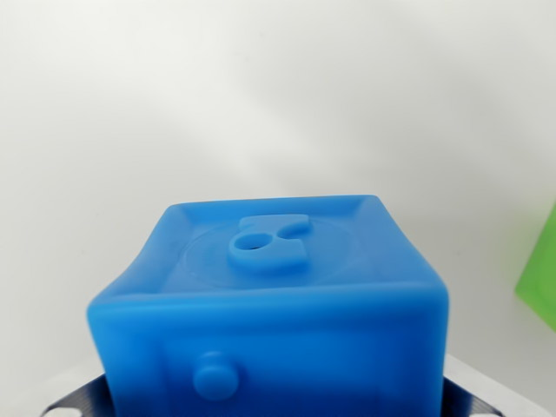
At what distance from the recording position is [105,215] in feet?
0.65

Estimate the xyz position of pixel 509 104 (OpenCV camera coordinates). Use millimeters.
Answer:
(94, -44, 187)

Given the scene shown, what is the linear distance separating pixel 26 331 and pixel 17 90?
11.3 centimetres

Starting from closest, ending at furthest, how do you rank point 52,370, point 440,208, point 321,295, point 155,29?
point 321,295 < point 155,29 < point 440,208 < point 52,370

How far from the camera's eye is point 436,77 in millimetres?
183

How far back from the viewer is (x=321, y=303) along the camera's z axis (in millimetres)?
69

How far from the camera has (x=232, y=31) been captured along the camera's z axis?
0.18 meters

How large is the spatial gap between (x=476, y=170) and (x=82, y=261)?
0.18 m

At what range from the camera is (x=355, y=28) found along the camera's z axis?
178 mm

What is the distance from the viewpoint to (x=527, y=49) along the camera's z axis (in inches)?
7.12

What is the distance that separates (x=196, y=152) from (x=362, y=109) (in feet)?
0.24

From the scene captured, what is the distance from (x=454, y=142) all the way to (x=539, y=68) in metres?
0.04

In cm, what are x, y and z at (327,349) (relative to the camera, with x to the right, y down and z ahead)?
(0.7, 2.3, 7.2)

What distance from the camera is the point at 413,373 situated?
75 millimetres

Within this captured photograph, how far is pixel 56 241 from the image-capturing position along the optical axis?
0.20m

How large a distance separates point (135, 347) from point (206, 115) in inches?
5.19

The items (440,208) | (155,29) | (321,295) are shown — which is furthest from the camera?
(440,208)

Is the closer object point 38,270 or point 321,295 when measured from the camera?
point 321,295

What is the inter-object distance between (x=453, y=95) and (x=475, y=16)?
3.1 centimetres

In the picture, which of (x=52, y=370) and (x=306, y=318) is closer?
(x=306, y=318)

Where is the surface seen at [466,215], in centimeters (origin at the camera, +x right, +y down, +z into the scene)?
(8.2, 0.3, 20.0)

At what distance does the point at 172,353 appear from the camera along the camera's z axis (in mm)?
71

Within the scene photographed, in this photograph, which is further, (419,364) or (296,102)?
(296,102)
